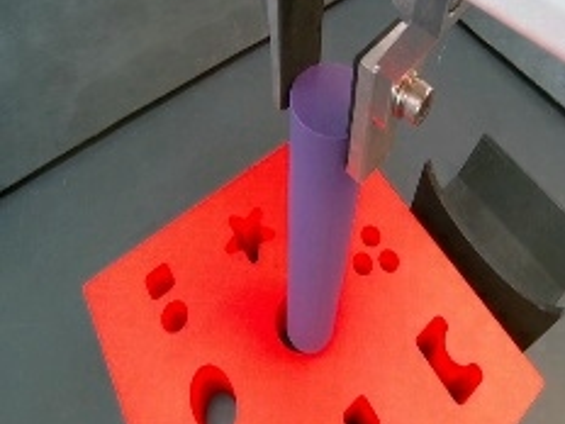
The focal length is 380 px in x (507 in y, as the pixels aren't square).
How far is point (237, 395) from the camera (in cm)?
24.0
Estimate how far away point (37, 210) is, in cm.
35.7
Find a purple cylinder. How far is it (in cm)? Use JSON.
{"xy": [322, 193], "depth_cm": 15.4}
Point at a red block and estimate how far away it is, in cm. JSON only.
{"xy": [417, 388], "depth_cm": 24.5}
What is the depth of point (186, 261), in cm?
28.1
